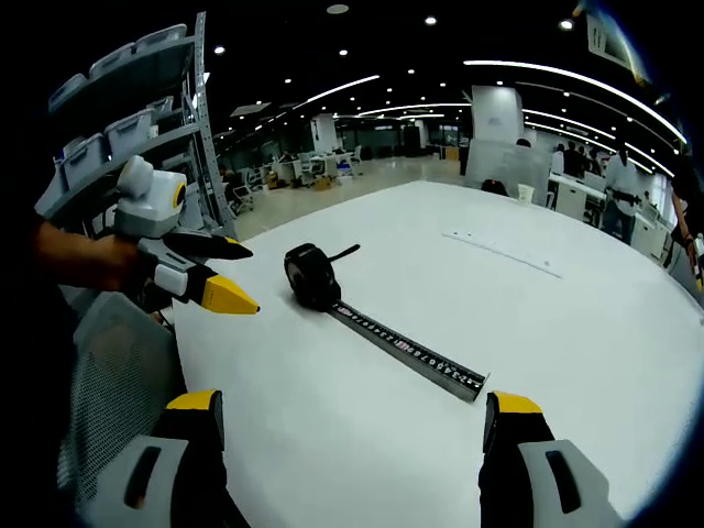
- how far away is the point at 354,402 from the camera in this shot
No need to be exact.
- Maybe 8 inches.
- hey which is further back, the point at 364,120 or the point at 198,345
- I'd go with the point at 364,120.
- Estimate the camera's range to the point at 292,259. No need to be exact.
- The point at 292,259 sits about 13 inches away.
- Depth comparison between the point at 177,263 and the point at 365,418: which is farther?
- the point at 365,418
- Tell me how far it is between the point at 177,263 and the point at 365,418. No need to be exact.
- That's roughly 9 inches.
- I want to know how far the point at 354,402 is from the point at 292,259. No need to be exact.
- Roughly 8 inches in a straight line.
